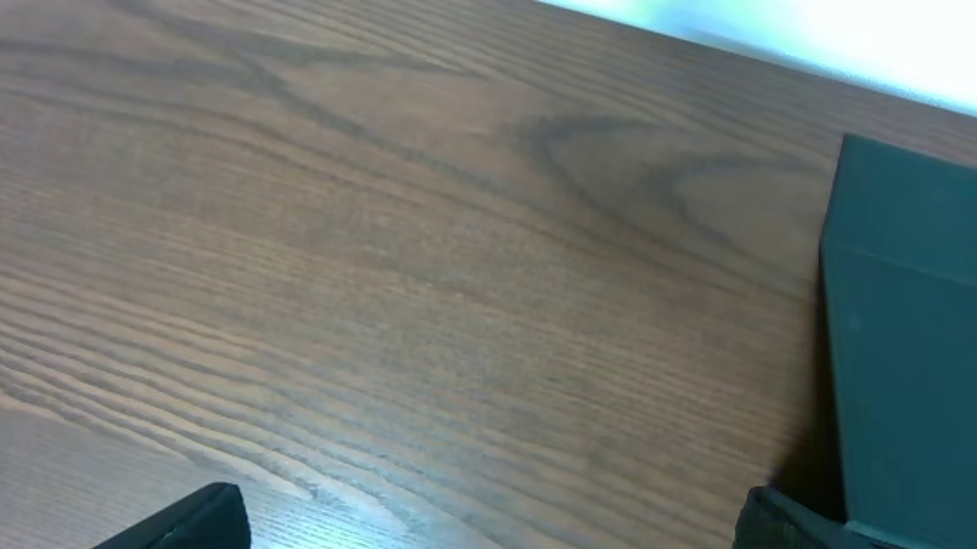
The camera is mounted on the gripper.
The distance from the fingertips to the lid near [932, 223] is four hundred two millimetres.
